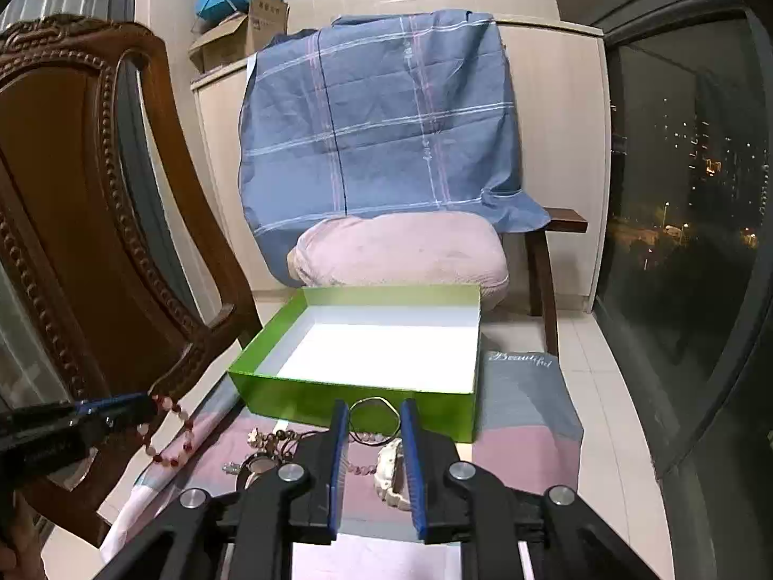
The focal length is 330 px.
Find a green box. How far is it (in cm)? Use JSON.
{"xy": [398, 344], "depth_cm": 46.0}
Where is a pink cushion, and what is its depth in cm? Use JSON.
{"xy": [404, 248], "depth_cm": 55.7}
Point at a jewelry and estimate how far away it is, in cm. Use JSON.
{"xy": [164, 402], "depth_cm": 18.7}
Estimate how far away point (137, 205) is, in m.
0.945
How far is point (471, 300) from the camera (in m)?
0.435
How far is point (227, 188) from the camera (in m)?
1.229
